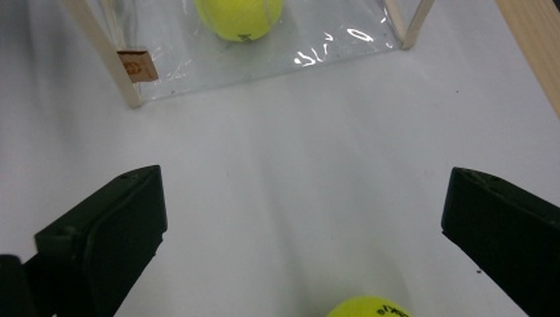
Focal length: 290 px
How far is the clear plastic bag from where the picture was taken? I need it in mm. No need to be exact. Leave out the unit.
243
